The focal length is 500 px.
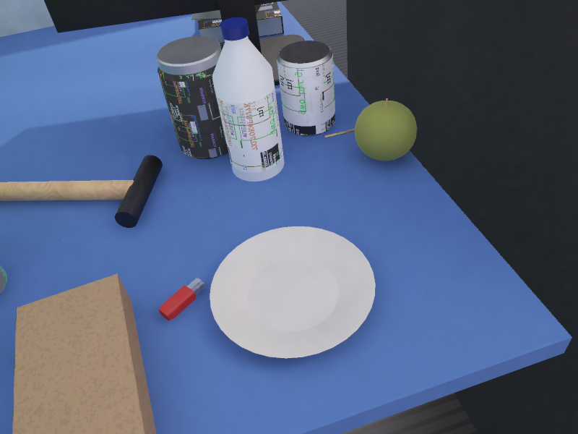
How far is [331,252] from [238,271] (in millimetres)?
99

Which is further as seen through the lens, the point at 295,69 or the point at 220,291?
the point at 295,69

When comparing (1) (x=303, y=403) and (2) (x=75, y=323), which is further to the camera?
(2) (x=75, y=323)

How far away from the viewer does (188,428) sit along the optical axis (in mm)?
412

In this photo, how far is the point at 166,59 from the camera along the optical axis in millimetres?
602

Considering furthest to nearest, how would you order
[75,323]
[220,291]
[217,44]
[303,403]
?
[217,44]
[220,291]
[75,323]
[303,403]

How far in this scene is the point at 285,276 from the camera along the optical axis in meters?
0.515

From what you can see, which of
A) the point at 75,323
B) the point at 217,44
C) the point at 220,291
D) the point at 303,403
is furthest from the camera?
the point at 217,44

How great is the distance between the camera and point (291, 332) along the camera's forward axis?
46.5cm

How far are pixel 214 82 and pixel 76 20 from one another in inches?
14.64

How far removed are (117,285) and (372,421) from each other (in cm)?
26.4

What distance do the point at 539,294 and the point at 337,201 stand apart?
459 mm

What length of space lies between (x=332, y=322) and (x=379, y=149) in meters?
0.241

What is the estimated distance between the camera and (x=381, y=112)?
0.602 metres

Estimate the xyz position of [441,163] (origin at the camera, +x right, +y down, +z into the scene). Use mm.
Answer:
(319, -111, 1044)

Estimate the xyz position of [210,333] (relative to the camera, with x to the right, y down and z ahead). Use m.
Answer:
(-0.075, 0.112, 0.478)

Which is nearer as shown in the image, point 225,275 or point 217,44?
point 225,275

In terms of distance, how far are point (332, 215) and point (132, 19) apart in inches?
19.13

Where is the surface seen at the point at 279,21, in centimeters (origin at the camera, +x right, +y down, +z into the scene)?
(-1.7, -37.2, 94.8)

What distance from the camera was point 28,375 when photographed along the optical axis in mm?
411

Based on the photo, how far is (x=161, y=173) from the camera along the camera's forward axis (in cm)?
67.2

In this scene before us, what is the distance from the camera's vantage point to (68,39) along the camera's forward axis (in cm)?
104.6

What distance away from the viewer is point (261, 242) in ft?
1.771
